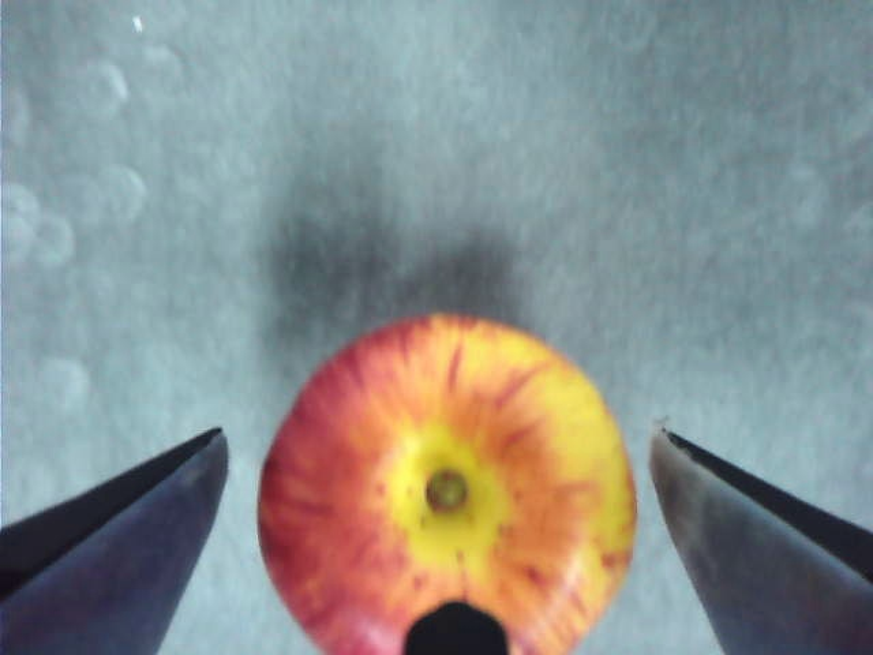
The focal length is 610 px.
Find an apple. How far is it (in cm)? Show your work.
Pixel: (446, 485)
Opposite edges: (261, 484), (632, 484)
Apparent size = 632 - 261 = 371 px
Physical size ≈ 6.8 cm
Distance from the camera = focal length · physical size / apparent size = 610 · 6.8 / 371 = 11.2 cm
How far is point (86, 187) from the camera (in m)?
0.173
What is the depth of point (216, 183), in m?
0.172
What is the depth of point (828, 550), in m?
0.085
